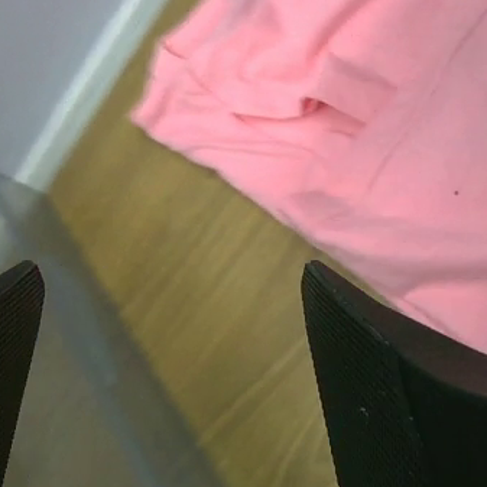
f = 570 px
Counting only the direction the gripper points, the pink cloth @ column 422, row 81 is ahead of the jaw tips by 15.5 centimeters.
For alignment with the pink cloth, the direction of travel is right.
